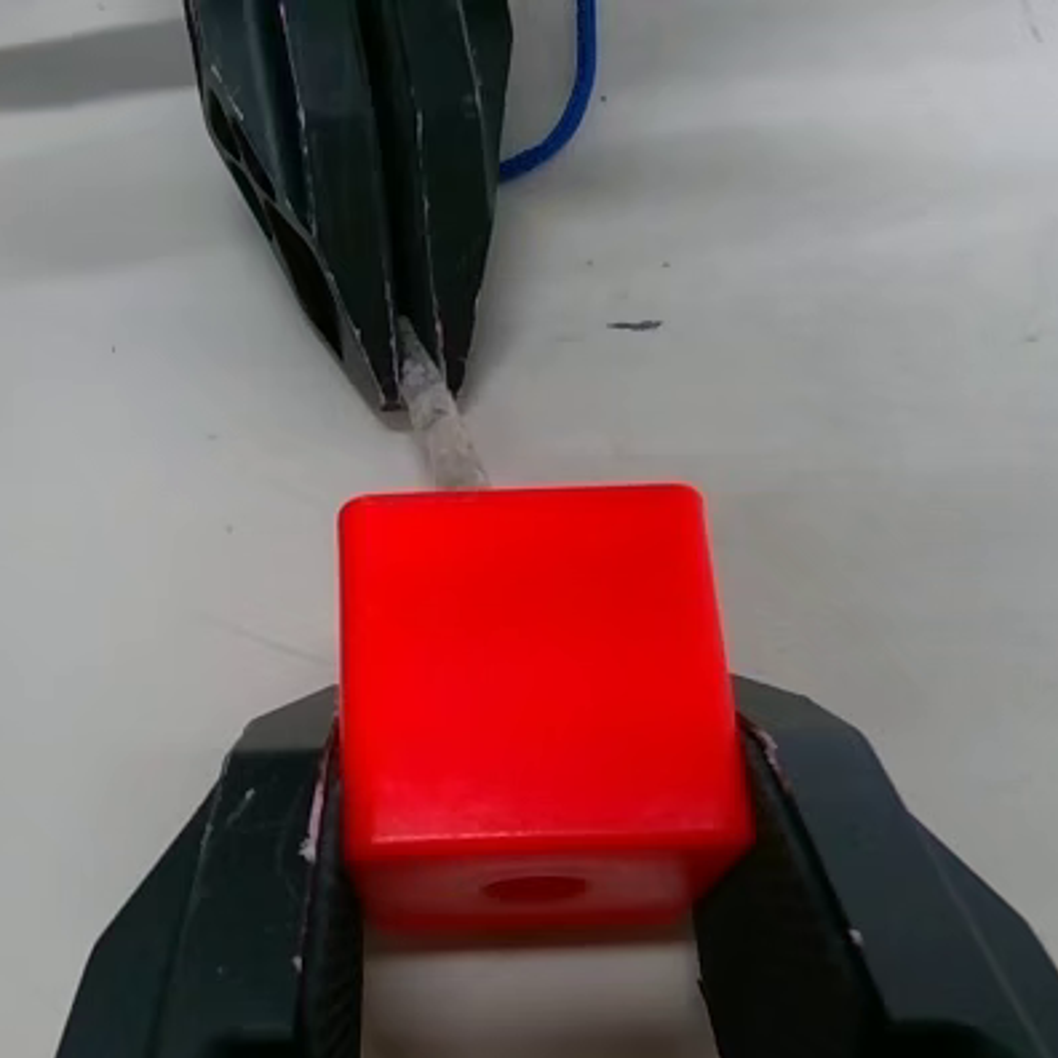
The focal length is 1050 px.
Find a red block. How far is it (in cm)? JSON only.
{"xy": [541, 695], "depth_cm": 7.5}
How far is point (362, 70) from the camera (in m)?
0.111
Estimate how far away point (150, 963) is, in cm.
6.4
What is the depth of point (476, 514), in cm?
8.2
